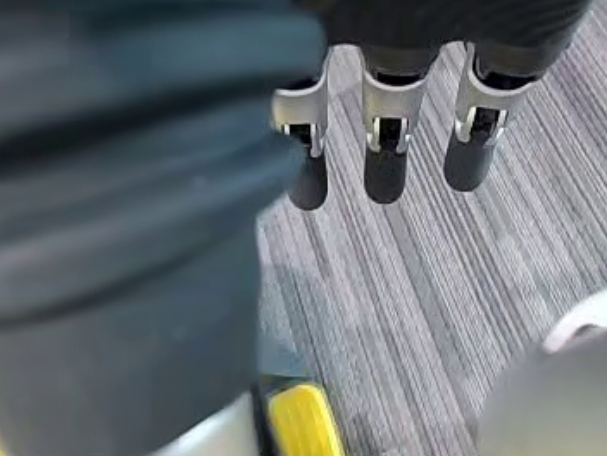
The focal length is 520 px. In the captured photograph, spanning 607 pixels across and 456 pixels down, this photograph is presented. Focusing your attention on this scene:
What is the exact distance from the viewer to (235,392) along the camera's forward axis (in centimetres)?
6.6

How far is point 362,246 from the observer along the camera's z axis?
2.240 feet

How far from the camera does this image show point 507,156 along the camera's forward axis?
2.039 feet

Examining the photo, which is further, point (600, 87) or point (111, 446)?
point (600, 87)

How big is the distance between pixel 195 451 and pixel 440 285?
580mm

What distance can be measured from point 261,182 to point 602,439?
8.9 cm

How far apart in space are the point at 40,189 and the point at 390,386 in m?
0.600

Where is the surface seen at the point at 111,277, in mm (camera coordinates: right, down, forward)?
(-18, 5, 52)

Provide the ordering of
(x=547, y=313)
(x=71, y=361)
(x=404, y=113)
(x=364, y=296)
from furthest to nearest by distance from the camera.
1. (x=364, y=296)
2. (x=547, y=313)
3. (x=404, y=113)
4. (x=71, y=361)

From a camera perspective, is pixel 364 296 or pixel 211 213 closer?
pixel 211 213

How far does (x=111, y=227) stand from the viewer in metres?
0.051

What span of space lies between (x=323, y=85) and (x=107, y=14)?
0.077 m

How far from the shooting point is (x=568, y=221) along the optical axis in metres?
0.563

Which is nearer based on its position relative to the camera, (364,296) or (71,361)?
(71,361)

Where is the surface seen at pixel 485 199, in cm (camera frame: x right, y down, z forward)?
(22.3, -3.5, 62.0)

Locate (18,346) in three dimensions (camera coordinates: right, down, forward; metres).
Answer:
(-0.027, 0.011, 0.053)

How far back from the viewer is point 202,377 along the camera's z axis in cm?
6.2

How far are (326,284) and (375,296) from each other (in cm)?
7.2

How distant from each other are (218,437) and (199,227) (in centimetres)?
2.7

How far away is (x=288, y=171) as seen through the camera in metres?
0.065

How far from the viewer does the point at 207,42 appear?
51 millimetres

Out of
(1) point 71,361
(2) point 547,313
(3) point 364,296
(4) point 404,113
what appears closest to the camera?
(1) point 71,361

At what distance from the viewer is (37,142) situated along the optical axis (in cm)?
4.8
